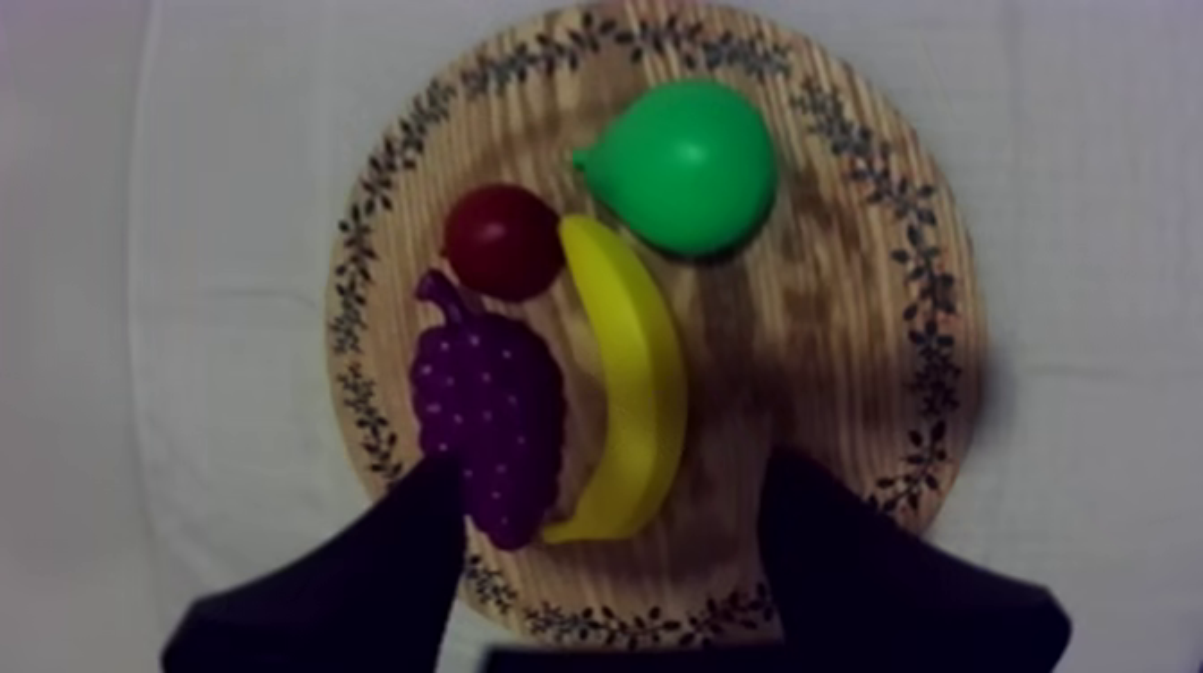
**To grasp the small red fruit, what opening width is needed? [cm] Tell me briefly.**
The small red fruit is roughly 5.0 cm across.

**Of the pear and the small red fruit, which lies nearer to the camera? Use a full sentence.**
Checking the pear against the small red fruit, the one with less depth is the pear.

